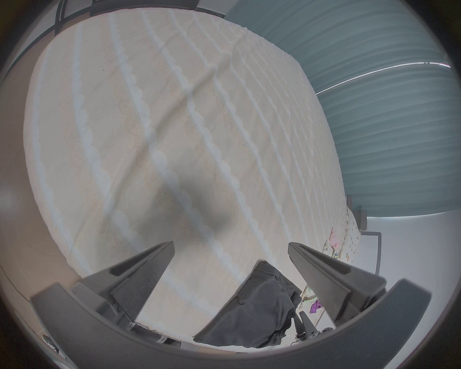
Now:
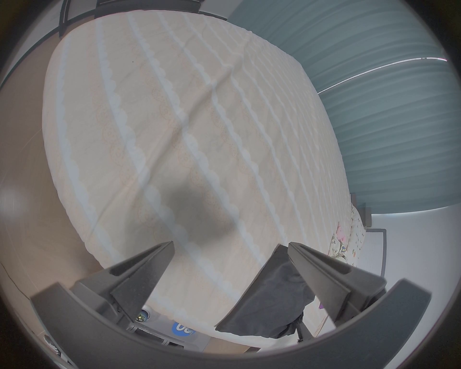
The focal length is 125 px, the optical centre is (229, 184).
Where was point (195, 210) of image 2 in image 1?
[164, 233]
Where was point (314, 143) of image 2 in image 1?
[309, 147]
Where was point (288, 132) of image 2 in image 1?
[279, 138]
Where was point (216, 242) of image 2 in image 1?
[189, 264]
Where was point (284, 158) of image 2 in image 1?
[272, 168]
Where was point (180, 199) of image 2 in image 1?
[148, 223]
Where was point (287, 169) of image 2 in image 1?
[275, 180]
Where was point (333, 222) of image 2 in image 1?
[326, 228]
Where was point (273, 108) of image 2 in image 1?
[263, 112]
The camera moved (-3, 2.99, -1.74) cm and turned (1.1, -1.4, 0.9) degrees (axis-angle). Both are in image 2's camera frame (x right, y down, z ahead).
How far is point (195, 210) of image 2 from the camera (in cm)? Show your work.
In image 1: (164, 233)
Lens distortion: too large to triangulate
Depth ≈ 15.0 cm
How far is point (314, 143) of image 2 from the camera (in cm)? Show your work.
In image 1: (309, 147)
Lens distortion: too large to triangulate
Depth ≈ 41.7 cm
